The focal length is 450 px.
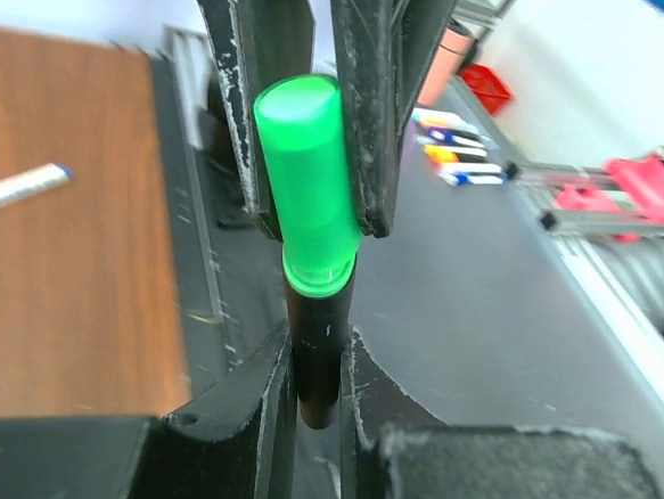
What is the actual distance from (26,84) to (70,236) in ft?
0.76

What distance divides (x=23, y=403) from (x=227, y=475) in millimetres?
337

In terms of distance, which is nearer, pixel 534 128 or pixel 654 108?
pixel 654 108

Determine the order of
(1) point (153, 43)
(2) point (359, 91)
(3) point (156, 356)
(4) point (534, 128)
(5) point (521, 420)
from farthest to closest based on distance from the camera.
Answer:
(4) point (534, 128)
(1) point (153, 43)
(5) point (521, 420)
(3) point (156, 356)
(2) point (359, 91)

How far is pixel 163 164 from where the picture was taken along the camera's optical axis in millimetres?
503

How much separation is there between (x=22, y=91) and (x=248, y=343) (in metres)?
0.39

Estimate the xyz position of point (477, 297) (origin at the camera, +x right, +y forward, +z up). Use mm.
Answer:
(176, 529, -58)

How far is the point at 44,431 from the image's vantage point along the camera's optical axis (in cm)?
3.4

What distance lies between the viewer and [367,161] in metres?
0.08

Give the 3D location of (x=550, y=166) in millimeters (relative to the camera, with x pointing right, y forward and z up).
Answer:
(385, 769, 145)

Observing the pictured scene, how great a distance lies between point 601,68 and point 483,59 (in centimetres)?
82.3

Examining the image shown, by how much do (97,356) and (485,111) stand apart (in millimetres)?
818

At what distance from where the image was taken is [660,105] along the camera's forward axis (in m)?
1.94

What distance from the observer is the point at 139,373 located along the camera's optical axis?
348mm

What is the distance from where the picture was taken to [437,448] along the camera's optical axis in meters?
0.03

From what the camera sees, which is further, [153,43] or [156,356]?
[153,43]

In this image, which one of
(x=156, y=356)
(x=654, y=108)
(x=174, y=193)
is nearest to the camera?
(x=156, y=356)

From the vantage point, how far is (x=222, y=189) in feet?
1.64

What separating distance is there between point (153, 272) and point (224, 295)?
6.8 centimetres

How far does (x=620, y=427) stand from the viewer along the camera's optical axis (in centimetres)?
47.2

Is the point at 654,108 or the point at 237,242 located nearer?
the point at 237,242

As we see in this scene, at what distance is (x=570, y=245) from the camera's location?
683mm

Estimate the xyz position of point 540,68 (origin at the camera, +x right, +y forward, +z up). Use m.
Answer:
(1.173, 2.463, 1.015)
